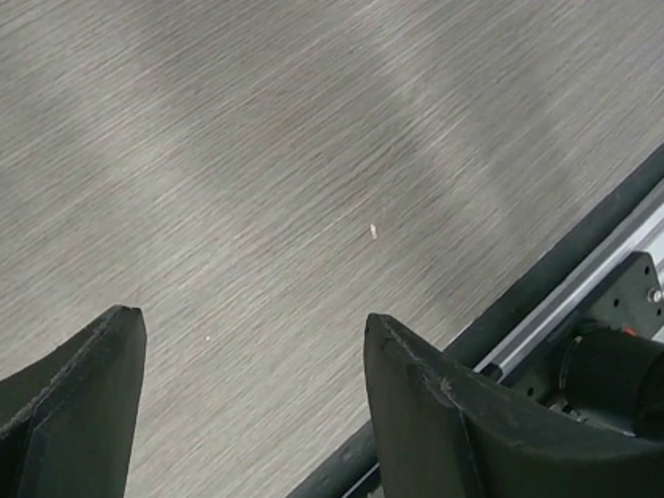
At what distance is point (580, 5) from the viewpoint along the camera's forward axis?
42.4cm

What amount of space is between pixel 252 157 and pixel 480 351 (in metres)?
0.216

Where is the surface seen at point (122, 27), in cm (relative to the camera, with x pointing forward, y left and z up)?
(26.2, 9.1, 9.6)

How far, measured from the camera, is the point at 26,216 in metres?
0.250

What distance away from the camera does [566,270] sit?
462mm

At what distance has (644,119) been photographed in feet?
1.569

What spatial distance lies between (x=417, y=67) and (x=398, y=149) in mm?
47

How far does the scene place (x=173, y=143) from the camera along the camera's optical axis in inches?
11.11

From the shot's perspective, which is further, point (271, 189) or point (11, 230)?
point (271, 189)

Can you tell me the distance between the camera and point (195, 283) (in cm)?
29.8

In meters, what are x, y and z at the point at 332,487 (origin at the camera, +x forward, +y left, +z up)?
(0.369, 0.001, -0.141)

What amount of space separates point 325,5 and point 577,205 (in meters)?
0.236

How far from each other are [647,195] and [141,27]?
1.333ft

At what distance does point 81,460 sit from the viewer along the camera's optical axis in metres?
0.093

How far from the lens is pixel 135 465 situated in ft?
0.961

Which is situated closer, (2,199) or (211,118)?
(2,199)

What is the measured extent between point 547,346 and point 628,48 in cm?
21.7

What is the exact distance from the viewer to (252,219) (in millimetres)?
311

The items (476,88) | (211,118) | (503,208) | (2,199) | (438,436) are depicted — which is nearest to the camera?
(438,436)

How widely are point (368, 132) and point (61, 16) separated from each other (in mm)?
166

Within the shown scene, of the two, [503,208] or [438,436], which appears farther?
[503,208]

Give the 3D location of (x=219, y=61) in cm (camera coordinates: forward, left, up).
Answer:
(28.9, 5.3, 8.9)

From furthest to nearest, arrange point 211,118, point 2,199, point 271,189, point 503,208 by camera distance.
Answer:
1. point 503,208
2. point 271,189
3. point 211,118
4. point 2,199
